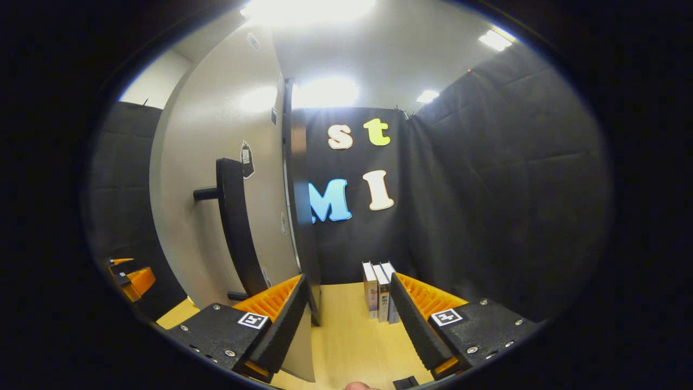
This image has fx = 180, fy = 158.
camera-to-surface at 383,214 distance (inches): 40.4
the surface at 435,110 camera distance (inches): 34.6
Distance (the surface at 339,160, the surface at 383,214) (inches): 18.8
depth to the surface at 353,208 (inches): 39.5
